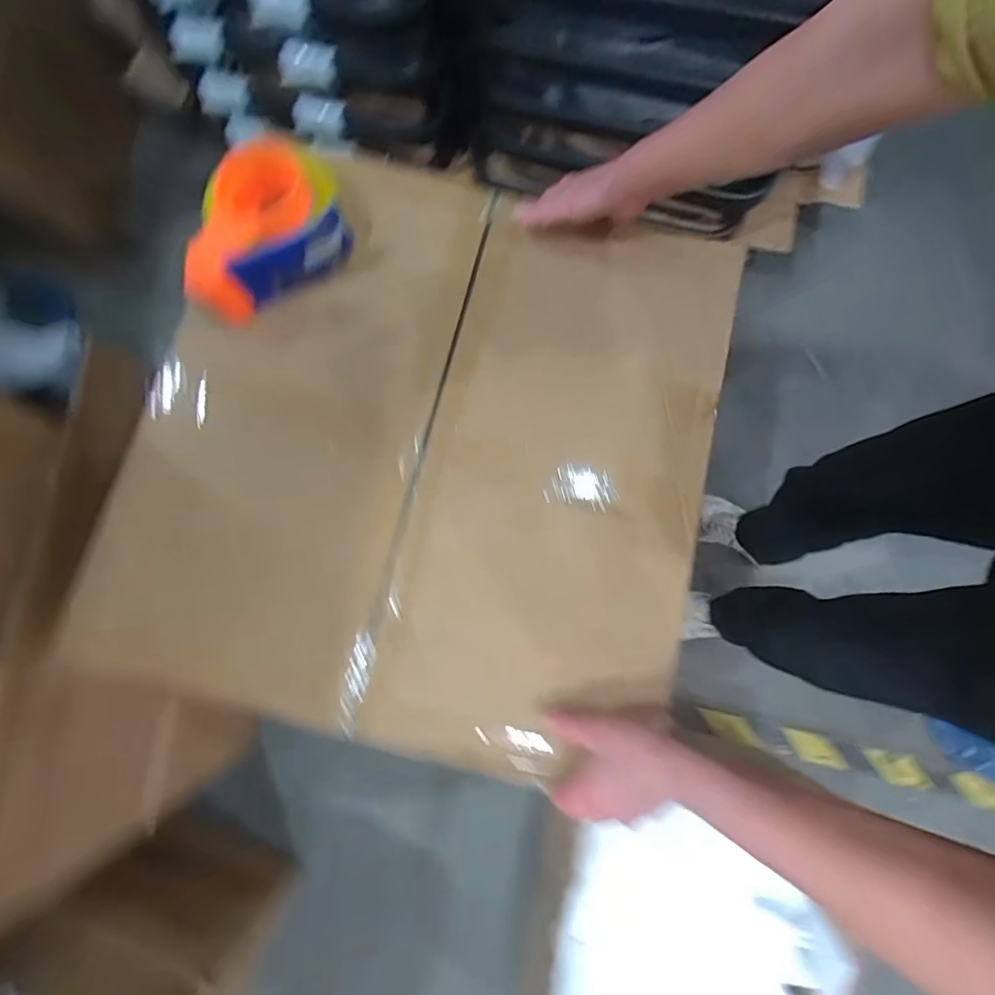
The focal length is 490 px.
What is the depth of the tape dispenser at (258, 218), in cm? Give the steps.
Opposite edges: (246, 141), (246, 323)
Real span ~ 16.7 cm
Apparent span = 323 - 141 = 182 px
Distance = focal length * real span / apparent span = 490 * 16.7 / 182 = 45.0 cm
